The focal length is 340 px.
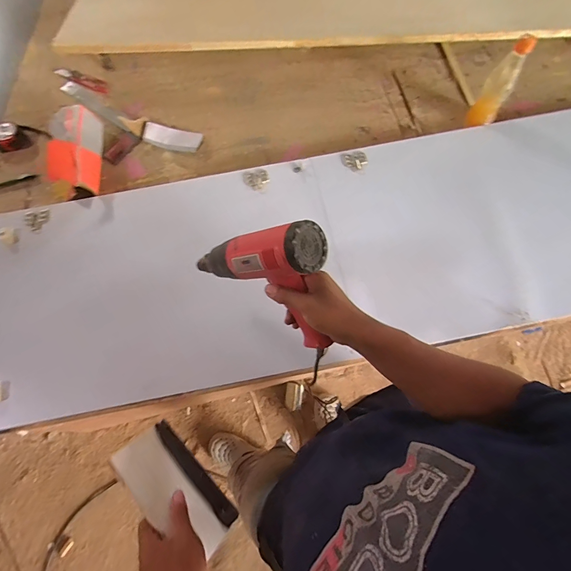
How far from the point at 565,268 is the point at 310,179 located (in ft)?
2.739

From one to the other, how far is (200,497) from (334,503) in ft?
1.007

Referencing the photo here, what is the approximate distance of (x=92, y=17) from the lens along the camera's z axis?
39.38 inches

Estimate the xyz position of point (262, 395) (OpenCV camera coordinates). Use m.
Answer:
(-0.099, 0.481, 1.463)

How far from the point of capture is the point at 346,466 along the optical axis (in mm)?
389

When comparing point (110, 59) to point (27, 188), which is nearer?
point (27, 188)

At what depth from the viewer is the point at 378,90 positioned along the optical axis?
0.888 metres

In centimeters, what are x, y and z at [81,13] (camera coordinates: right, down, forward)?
(-59.8, -79.9, 98.5)

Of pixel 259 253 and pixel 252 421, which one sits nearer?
pixel 259 253

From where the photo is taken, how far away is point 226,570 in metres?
1.285

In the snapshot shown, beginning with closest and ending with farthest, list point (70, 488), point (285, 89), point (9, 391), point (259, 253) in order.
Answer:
point (259, 253) < point (9, 391) < point (285, 89) < point (70, 488)

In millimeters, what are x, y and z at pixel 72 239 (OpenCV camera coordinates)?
(-478, -104, 755)

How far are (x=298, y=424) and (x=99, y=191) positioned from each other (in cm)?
114.0

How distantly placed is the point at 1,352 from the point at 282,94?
895mm

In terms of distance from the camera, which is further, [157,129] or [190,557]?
[157,129]

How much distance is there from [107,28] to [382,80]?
0.852 metres

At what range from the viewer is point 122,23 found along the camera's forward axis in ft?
3.419

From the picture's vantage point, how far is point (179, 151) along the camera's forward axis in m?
0.832

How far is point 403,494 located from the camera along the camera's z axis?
0.292m

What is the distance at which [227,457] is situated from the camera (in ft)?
4.383

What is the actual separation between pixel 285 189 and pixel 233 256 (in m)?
0.337

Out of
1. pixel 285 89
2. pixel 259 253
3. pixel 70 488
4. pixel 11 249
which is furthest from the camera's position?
pixel 70 488

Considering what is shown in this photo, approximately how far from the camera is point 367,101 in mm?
878
